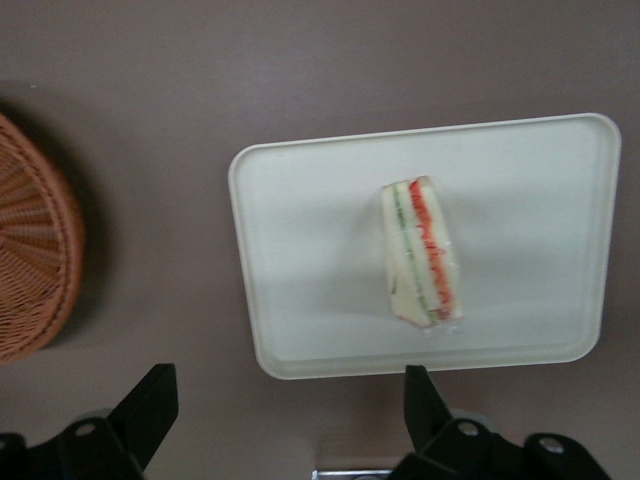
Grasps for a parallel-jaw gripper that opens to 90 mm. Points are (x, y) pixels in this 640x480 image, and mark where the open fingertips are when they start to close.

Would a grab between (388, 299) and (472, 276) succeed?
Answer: Yes

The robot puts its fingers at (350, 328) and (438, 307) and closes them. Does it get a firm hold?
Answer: No

